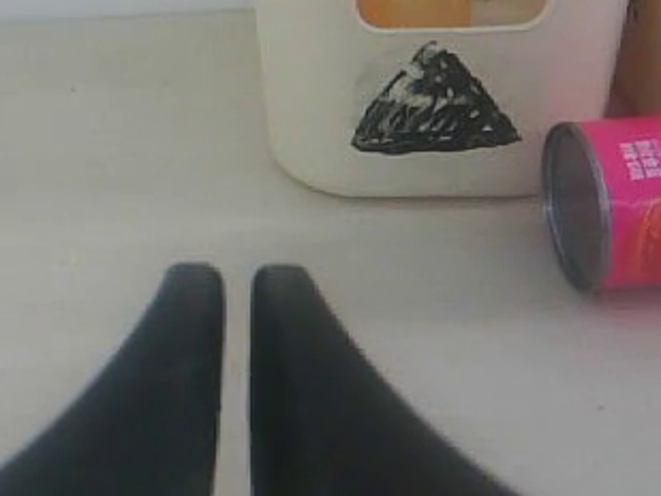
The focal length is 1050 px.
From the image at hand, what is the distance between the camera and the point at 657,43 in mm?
505

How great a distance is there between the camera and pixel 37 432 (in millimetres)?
382

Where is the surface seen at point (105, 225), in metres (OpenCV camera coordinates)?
(-0.103, -0.010, 0.483)

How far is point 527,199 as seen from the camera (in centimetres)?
49.9

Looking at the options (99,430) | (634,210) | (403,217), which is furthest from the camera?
(403,217)

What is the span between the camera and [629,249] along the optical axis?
1.348 feet

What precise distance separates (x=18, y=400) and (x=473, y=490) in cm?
34.7

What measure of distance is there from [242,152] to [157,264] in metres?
0.098

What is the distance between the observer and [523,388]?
402mm

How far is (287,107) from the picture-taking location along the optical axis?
0.478 metres

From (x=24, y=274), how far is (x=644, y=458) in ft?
0.835

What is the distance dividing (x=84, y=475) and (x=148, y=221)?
418 mm

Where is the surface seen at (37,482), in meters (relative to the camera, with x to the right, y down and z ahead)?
(-0.020, 0.016, 0.073)

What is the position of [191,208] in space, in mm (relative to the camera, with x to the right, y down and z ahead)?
(-65, -18, 494)

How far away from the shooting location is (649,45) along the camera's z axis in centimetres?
51.1

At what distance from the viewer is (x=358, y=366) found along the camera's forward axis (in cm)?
9.1

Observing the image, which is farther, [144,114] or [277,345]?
[144,114]

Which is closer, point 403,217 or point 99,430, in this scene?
point 99,430

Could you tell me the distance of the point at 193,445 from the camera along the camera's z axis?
80 millimetres

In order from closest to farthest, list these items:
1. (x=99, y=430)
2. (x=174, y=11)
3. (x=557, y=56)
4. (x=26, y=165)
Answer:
(x=99, y=430) → (x=557, y=56) → (x=26, y=165) → (x=174, y=11)

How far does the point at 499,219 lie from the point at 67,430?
418 millimetres

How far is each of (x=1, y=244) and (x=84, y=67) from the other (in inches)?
6.98

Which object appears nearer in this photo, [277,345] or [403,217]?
[277,345]
